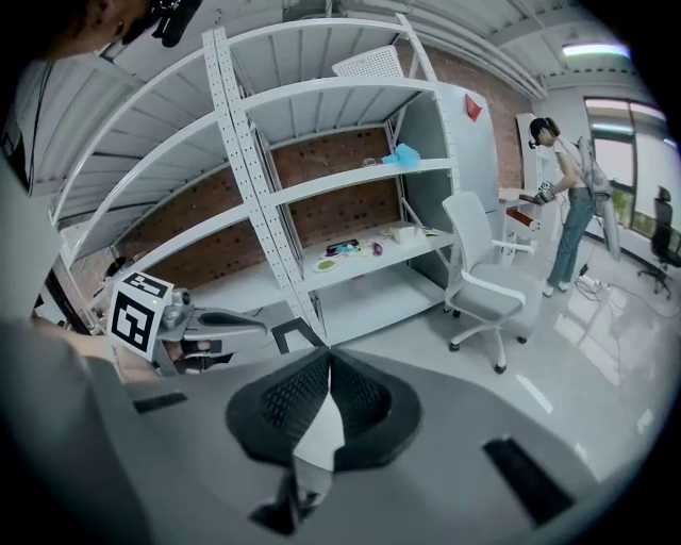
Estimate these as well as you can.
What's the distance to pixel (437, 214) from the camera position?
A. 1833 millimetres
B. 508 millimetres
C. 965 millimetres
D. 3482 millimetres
C
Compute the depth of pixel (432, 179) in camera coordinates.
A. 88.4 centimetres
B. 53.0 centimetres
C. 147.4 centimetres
A
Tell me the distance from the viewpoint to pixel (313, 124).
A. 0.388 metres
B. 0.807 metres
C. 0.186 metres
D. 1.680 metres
B
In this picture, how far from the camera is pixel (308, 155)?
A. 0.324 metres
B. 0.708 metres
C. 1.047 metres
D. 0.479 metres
C
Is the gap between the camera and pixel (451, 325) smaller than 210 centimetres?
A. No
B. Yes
B
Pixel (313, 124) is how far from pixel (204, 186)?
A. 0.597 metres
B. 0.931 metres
B
